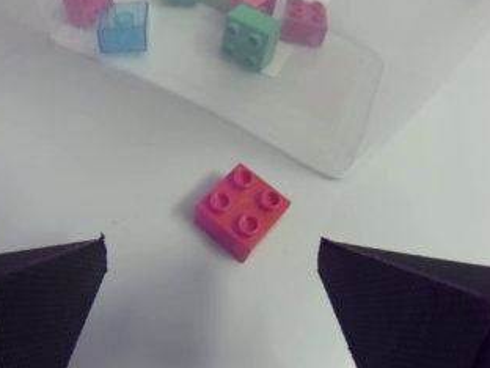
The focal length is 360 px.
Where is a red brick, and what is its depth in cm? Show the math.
Position in the image: (242, 211)
Edges: (212, 240), (263, 180)
Size in pixels = √((263 − 212)² + (240 − 180)²) = 79 px
True size ≈ 3.6 cm
Distance = focal length × true size ÷ size in pixels = 360 × 3.6 ÷ 79 = 16.4 cm
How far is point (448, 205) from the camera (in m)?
0.19
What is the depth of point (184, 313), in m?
0.15
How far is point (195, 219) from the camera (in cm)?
16.8
